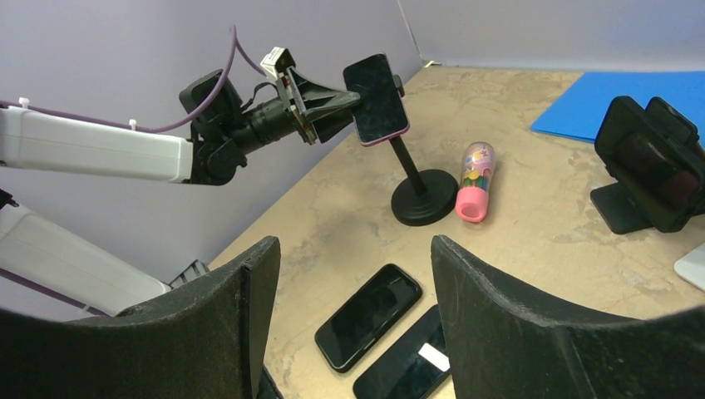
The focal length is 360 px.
Q1. Going sideways, which direction moves the gripper away from the phone @ <387, 295>: right or left?
(1) right (2) left
A1. 2

Q2. Is the straight-line separation between the stand @ <424, 194> and the gripper's fingertips more than 88 centimeters?
(1) Yes (2) No
A2. 2

Q3. Would advancing the gripper 6 centimeters along its pointing direction carry the fingertips beyond the point level with the phone @ <387, 295>?
(1) No (2) Yes
A3. 1

Q4. To land on the phone @ <387, 295>, should the stand @ <424, 194> move up or down on screen?
(1) down (2) up
A4. 1

